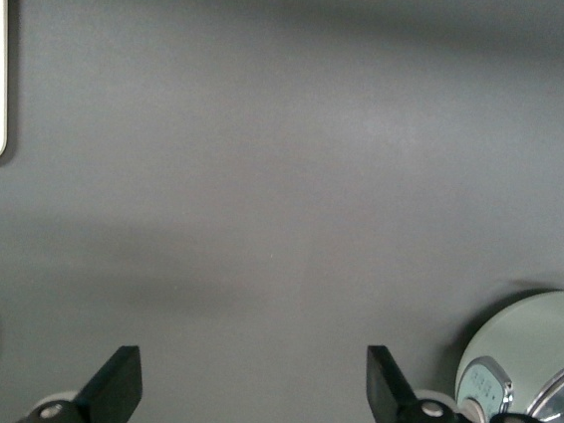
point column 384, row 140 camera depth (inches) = 17.6
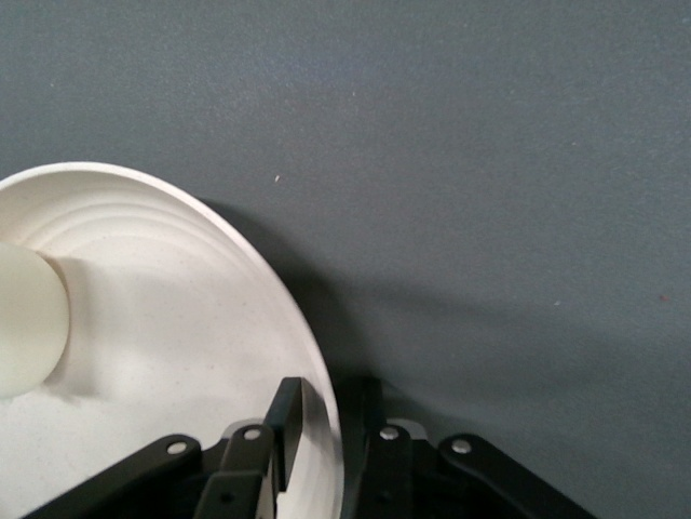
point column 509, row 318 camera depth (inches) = 5.8
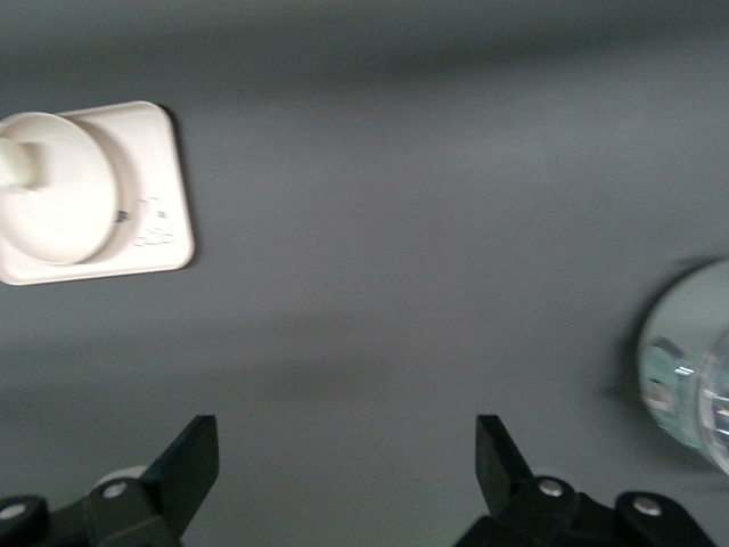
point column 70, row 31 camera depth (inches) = 22.3
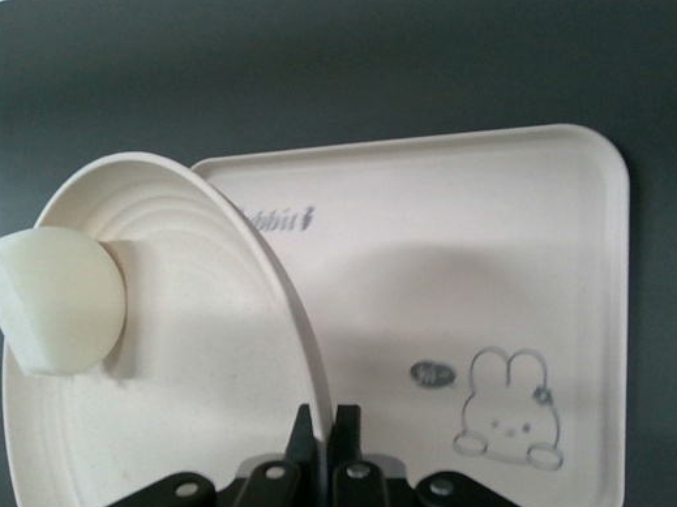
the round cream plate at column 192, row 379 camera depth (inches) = 8.1
